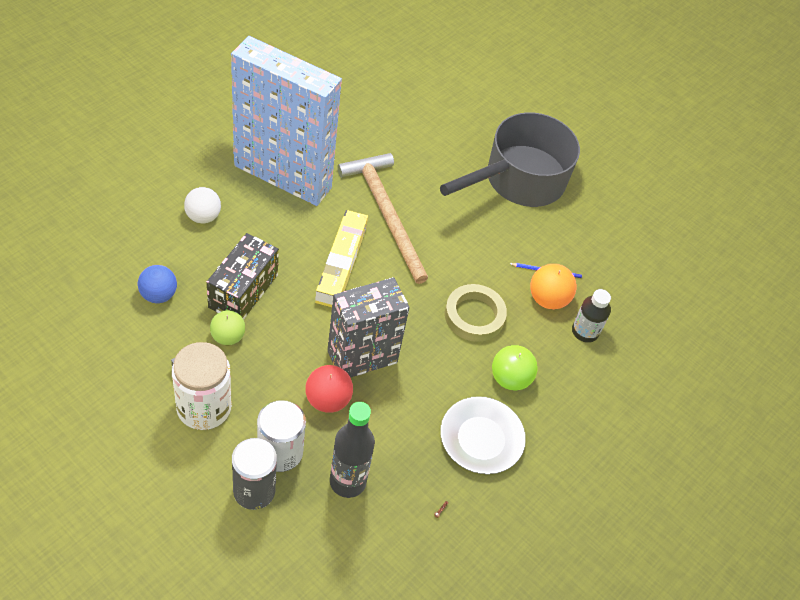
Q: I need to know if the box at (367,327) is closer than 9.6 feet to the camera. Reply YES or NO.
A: YES.
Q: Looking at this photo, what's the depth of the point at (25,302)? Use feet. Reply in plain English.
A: Maybe 5.7 feet.
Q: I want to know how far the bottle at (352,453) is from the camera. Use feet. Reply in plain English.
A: It's about 4.9 feet away.
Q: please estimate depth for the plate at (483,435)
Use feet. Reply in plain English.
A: Roughly 5.6 feet from the viewpoint.
